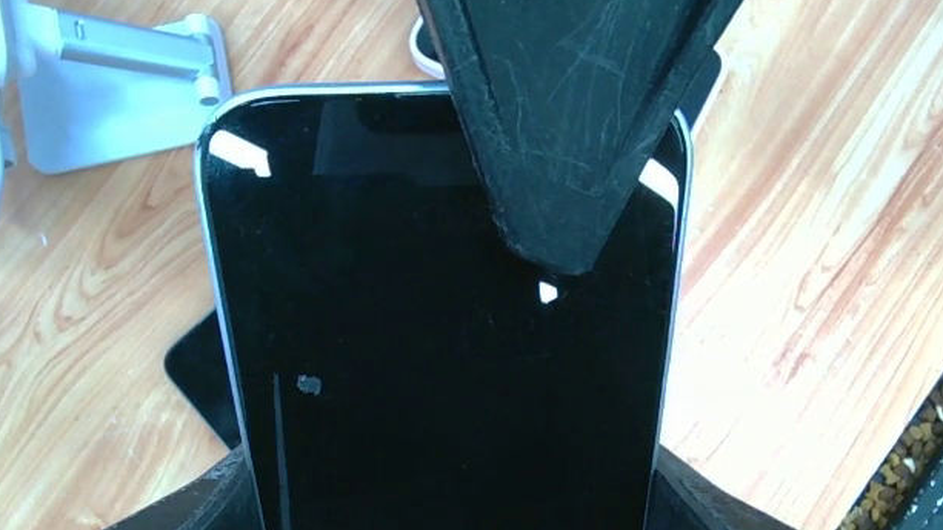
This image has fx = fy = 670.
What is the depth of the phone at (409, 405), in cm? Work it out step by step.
True span ≈ 6.7 cm
Endpoints: (234, 405), (660, 405)
Span in pixels = 660 - 234 = 426 px
Distance from the camera = focal length · true span / span in pixels = 670 · 6.7 / 426 = 10.5 cm
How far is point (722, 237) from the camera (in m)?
0.331
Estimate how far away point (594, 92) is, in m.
0.081
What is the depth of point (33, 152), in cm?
34.1
